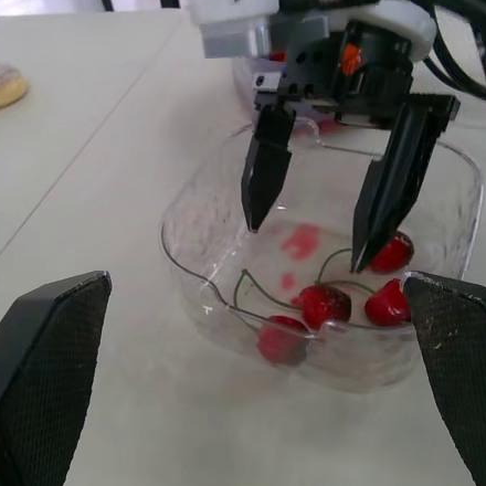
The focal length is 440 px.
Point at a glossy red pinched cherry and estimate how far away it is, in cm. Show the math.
Position in the image: (387, 308)
Opposite edges: (380, 289), (392, 326)
Apparent span = √((392 − 380)² + (326 − 289)²) = 39 px
Real span ≈ 2.1 cm
Distance from the camera = focal length × real span ÷ apparent span = 440 × 2.1 ÷ 39 = 23.7 cm
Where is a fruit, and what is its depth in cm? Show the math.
Position in the image: (323, 303)
Opposite edges: (302, 310), (349, 298)
Apparent span = √((349 − 302)² + (310 − 298)²) = 49 px
Real span ≈ 2.8 cm
Distance from the camera = focal length × real span ÷ apparent span = 440 × 2.8 ÷ 49 = 25.1 cm
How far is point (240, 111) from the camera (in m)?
0.439
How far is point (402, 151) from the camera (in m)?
0.178
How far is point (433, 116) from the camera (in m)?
0.177
